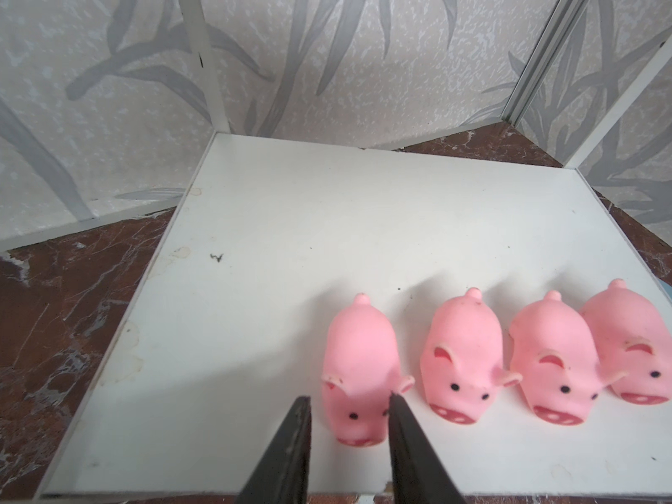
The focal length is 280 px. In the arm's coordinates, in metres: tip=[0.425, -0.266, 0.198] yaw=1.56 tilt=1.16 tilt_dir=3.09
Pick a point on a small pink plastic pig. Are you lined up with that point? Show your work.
Small pink plastic pig: pixel (635, 343)
Going straight down, the gripper lands at: (346, 416)
Error right in the image: about 0.122 m
Error up in the image: about 0.025 m
Image right, in the arm's axes = (cos(yaw), sin(yaw)) = (cos(1.56), sin(1.56)) = (0.011, 1.000)
Image up, in the arm's axes = (-sin(yaw), cos(yaw)) = (-1.000, 0.011)
Move = error right * image right + error up * image up = 0.122 * (0.011, 1.000) + 0.025 * (-1.000, 0.011) = (-0.024, 0.122) m
Goal = tip + move = (0.425, -0.266) + (-0.024, 0.122) = (0.401, -0.144) m
Distance to move = sqrt((-0.024)^2 + 0.122^2) = 0.124 m
Lined up (within 0.02 m)? 0.124 >= 0.02, so no
